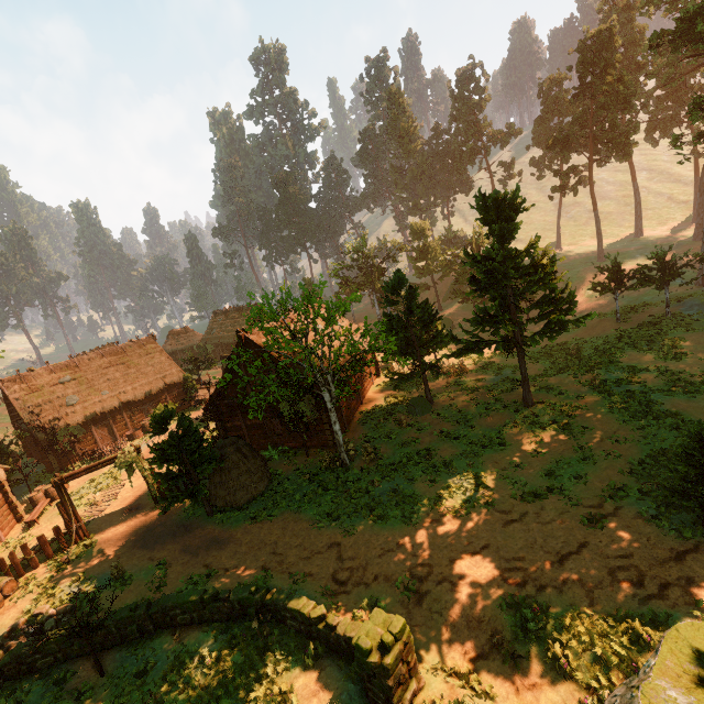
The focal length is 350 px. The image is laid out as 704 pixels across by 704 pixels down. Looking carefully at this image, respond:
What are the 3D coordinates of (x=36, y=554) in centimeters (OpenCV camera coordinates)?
(-1599, 1030, 1786)

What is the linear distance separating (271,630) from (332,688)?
2865 millimetres

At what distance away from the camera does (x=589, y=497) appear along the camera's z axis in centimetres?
1299

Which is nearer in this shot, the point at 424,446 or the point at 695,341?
the point at 424,446

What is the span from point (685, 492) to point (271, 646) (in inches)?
545

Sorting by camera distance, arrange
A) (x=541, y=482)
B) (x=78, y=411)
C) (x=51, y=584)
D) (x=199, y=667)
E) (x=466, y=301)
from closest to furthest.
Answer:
1. (x=199, y=667)
2. (x=541, y=482)
3. (x=51, y=584)
4. (x=78, y=411)
5. (x=466, y=301)

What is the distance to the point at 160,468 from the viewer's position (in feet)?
50.7

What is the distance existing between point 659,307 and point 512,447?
22.5 metres

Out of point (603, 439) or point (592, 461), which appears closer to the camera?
point (592, 461)

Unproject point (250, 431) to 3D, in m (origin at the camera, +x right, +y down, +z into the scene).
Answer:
(-6.63, 5.19, 22.92)

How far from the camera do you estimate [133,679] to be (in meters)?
10.9

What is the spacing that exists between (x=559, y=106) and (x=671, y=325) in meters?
41.0

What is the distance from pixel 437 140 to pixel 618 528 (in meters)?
67.5

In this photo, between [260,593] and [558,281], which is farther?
[558,281]

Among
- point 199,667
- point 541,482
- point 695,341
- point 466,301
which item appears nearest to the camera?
point 199,667

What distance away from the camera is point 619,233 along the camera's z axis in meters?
54.8

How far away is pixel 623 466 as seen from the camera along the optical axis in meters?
13.9

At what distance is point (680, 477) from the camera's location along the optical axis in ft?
35.1

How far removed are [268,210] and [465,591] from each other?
80.4 m

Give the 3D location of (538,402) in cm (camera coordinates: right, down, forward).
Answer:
(1020, 274, 1927)

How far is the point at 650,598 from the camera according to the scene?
30.6 ft

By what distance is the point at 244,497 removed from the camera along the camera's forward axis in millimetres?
18094

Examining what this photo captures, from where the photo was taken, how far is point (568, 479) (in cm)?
1411
